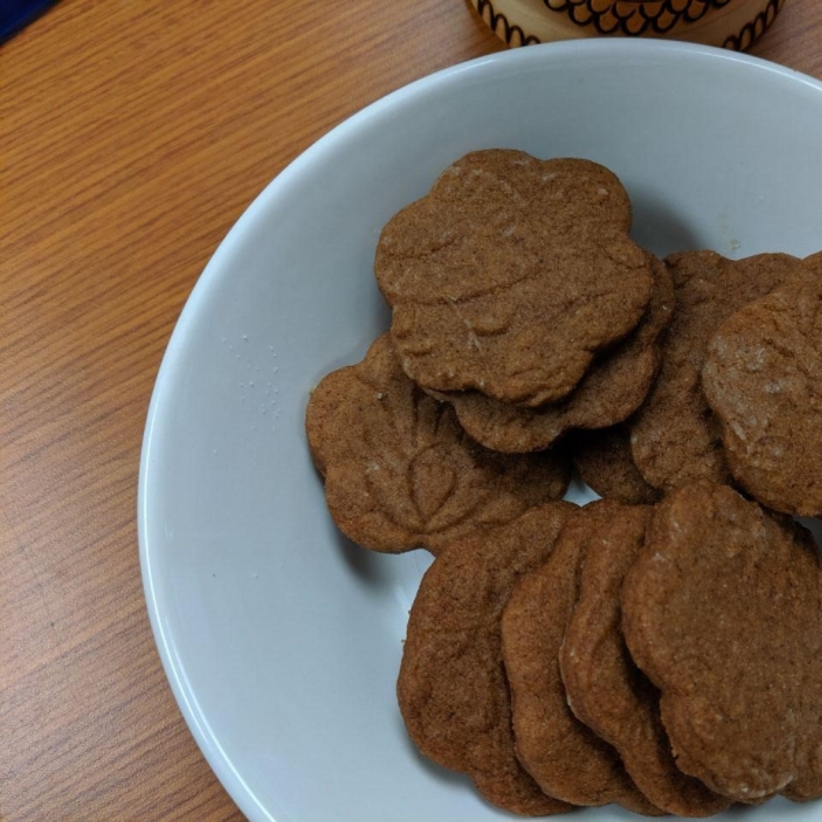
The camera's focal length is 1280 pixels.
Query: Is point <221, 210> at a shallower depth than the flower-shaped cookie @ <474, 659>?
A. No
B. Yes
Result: A.
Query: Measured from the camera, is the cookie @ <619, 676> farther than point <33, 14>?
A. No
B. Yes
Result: A.
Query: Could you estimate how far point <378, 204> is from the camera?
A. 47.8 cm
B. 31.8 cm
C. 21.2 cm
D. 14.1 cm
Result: B.
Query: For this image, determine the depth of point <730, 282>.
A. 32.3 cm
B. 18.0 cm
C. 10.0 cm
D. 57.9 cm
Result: A.
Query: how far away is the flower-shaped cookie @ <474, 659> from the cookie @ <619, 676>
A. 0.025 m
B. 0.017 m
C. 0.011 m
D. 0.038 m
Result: D.
